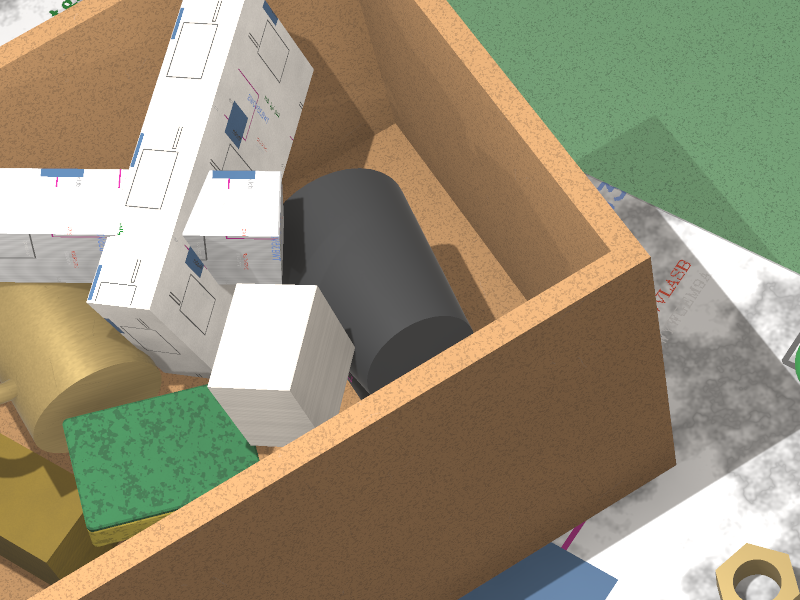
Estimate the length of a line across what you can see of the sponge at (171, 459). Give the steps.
Real span ~ 8.6 cm
Edge pixels: (76, 484), (247, 441)
Apparent span = sqrt((247 - 76)**2 + (484 - 441)**2) = 176 px
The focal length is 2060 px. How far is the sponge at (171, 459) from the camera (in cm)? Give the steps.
Distance from the camera = focal length * real span / apparent span = 2060 * 8.6 / 176 = 100.7 cm
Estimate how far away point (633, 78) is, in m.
2.391
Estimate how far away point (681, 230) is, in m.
1.193
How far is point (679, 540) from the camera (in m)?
1.098
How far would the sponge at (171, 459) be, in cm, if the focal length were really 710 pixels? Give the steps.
Distance from the camera = focal length * real span / apparent span = 710 * 8.6 / 176 = 34.7 cm
